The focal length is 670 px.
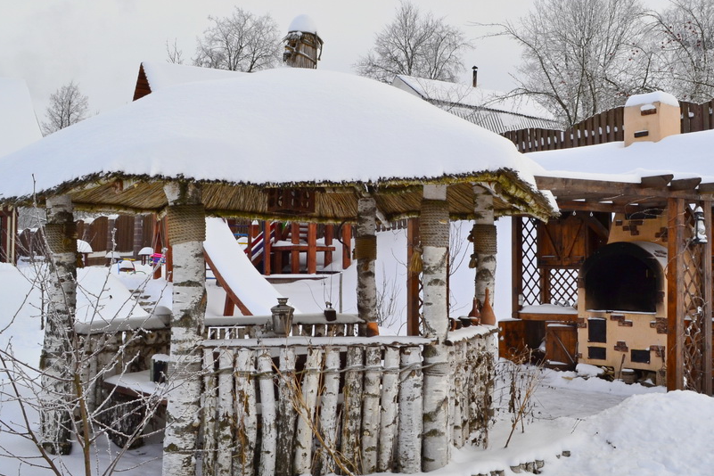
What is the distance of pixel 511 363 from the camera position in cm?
914

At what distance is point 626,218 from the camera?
10.1 m

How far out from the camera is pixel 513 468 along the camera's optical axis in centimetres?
569

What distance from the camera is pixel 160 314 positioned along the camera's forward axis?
782 centimetres

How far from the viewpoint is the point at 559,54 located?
83.0ft

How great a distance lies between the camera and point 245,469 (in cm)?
517

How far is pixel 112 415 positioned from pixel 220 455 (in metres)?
2.50

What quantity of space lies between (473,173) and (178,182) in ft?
7.04

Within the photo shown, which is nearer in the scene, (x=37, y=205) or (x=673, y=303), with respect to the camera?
(x=37, y=205)

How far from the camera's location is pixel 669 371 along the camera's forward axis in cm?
815

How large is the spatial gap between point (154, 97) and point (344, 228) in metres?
14.5

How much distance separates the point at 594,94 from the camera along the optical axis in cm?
2194

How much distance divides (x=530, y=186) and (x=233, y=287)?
725cm

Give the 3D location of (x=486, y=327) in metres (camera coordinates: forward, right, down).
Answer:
(6.60, 1.29, 0.90)

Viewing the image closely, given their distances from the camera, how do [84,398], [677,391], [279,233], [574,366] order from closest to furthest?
[84,398] → [677,391] → [574,366] → [279,233]

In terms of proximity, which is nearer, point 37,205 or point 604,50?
point 37,205

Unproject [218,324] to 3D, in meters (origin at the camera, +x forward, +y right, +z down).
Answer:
(8.29, -1.66, 1.04)

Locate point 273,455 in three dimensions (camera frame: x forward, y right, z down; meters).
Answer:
(5.20, -0.64, 1.67)

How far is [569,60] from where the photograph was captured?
80.5ft

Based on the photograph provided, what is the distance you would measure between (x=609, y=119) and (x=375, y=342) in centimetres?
1312

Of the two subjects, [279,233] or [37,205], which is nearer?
[37,205]

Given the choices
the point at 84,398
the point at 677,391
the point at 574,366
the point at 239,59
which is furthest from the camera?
the point at 239,59

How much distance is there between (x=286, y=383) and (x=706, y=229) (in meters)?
6.22
